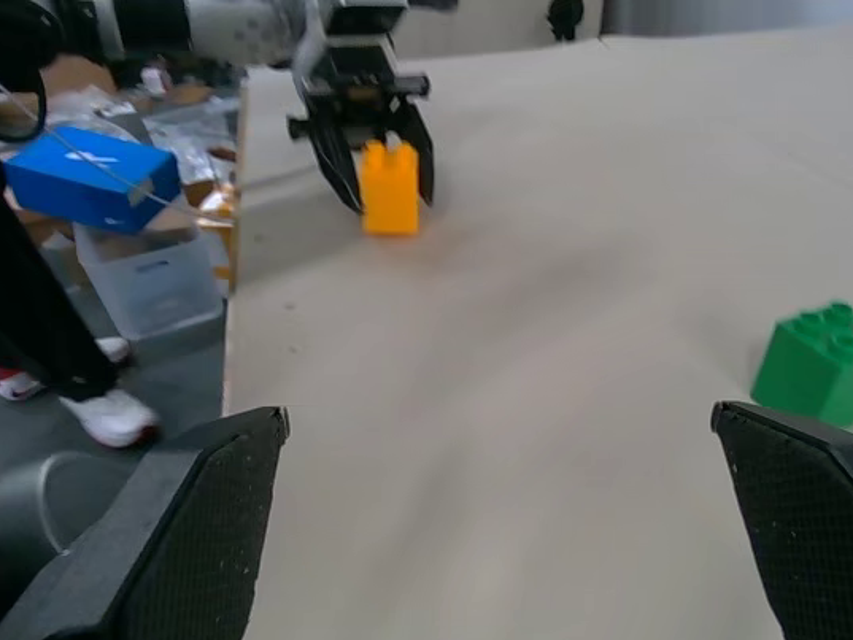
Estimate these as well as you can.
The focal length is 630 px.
If both were the same real size, which would look smaller in the photo: the green cube @ (x=828, y=362) or the orange-yellow cube @ (x=391, y=185)? -> the orange-yellow cube
To check whether a tray fits between them, you run a ruler from the green cube @ (x=828, y=362) toward the orange-yellow cube @ (x=391, y=185). Which way in the picture does it point, right or left? -> left
Does `assert z(the green cube @ (x=828, y=362)) <= z(the orange-yellow cube @ (x=391, y=185))` pass, with z the distance along the camera's optical axis? -> yes
If someone pokes the left side of the green cube @ (x=828, y=362) from the camera's perspective, does it slide farther or closer with respect to the orange-yellow cube @ (x=391, y=185)? -> farther
